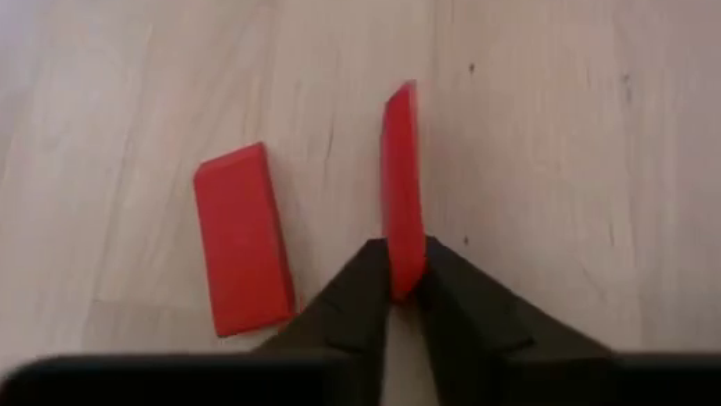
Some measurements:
Under 2 inches from the camera, the spot at (63,257)?

no

please estimate depth for the spot at (443,47)
Answer in inches.

4.6 inches

Estimate how far from the lens the spot at (156,314) is. Answer in inches.

4.6 inches

What depth does the camera see the spot at (366,235) at? Answer in inches.

4.1 inches

how far the spot at (156,314) from the spot at (63,257)
Answer in inches.

1.4 inches

What's the camera's distance to the spot at (149,257)? Answer in inches.

4.8 inches

